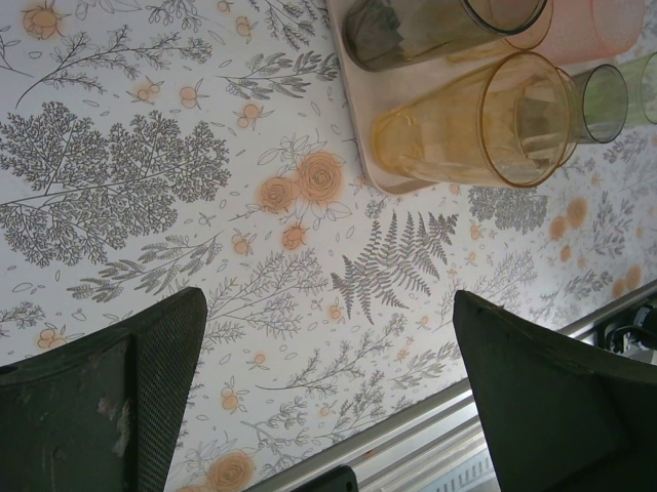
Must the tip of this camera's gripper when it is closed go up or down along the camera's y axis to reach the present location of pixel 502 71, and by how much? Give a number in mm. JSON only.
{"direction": "up", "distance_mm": 125}

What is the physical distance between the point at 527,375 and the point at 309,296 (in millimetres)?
272

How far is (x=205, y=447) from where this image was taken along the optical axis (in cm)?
33.3

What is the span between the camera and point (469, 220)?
431 millimetres

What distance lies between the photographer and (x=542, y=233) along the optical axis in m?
0.49

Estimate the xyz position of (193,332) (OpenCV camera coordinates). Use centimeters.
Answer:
(-4.4, 2.9, 13.6)

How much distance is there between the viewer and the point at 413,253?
402mm

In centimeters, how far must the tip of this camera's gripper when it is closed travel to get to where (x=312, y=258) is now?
20.5

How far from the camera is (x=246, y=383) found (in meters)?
0.34

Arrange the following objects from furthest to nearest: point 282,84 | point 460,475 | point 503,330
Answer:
point 460,475 → point 282,84 → point 503,330

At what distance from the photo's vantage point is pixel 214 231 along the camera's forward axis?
1.026ft

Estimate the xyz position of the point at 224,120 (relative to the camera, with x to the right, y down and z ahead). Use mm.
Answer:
(-77, -97, 306)

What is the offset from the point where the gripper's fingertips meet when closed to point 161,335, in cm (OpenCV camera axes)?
(-4.6, 0.6, -3.8)

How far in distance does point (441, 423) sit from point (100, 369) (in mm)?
447

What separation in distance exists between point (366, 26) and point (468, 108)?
118 mm

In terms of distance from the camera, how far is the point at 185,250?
1.001 ft

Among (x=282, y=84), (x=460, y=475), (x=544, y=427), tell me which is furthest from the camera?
(x=460, y=475)

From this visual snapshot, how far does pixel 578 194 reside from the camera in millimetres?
508

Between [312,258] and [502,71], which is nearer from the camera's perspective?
[502,71]

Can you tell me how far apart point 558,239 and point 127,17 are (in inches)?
20.00

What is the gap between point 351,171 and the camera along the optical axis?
1.181 feet

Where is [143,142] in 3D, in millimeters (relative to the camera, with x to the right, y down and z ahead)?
(-128, -74, 283)

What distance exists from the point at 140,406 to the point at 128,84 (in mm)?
249

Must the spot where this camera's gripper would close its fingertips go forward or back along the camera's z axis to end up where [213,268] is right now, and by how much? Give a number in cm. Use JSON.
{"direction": "forward", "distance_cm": 16.7}

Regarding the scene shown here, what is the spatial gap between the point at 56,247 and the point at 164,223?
70 mm

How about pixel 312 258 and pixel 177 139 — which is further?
pixel 312 258

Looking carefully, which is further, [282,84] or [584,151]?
[584,151]
